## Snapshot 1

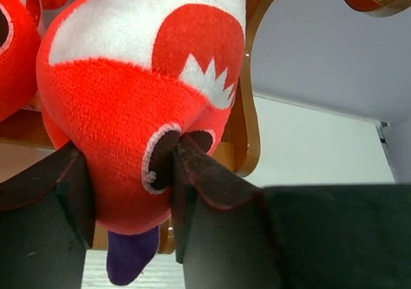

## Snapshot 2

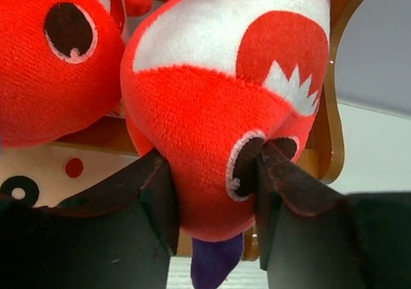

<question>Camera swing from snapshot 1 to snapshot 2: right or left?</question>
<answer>left</answer>
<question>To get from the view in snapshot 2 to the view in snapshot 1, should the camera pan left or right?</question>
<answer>right</answer>
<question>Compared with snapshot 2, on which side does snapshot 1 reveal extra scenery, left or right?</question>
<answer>right</answer>
